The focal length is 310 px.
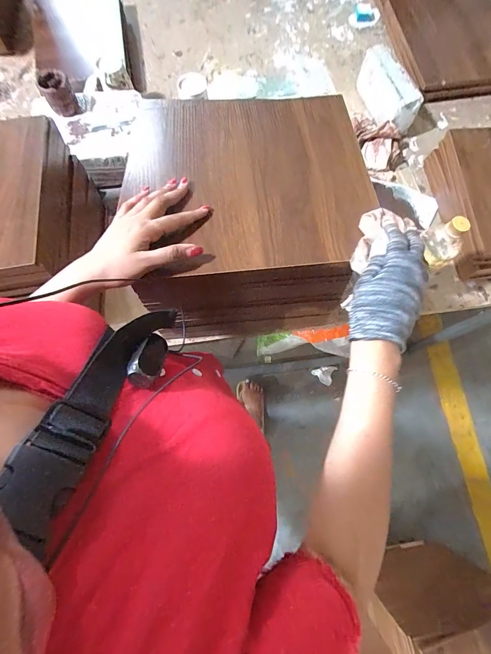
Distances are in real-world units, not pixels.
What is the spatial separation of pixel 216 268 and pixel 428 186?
2.370 ft

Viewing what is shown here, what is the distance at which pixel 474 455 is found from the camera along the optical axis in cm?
131.0

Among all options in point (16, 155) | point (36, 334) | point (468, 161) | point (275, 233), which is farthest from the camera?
point (468, 161)

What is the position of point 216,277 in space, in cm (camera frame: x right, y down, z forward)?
(-3.7, -6.3, 39.9)

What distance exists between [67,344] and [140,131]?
648mm

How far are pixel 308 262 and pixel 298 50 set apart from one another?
0.932 meters

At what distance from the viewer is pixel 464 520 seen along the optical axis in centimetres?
116.6

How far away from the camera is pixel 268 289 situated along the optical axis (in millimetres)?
488

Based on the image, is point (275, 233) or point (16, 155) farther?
point (16, 155)

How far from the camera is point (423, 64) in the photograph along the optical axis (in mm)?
1040

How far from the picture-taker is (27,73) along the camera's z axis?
0.917 m

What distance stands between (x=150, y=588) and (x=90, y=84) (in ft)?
3.322

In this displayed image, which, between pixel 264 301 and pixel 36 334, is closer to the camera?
pixel 36 334

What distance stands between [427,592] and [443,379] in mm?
891

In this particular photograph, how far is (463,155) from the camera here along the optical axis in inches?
26.56

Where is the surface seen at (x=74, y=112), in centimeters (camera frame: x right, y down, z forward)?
(-39.7, -49.8, 73.0)

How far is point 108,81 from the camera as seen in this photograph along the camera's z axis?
29.95 inches

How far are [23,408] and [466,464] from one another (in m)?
1.628

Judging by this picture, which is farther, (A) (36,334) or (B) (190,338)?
(B) (190,338)

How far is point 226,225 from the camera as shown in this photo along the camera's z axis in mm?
416

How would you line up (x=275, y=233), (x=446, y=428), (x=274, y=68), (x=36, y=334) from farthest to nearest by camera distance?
(x=446, y=428) > (x=274, y=68) > (x=275, y=233) > (x=36, y=334)

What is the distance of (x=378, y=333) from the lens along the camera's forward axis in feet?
1.065

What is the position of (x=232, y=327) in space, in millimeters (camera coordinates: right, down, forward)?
(-25, 0, 619)
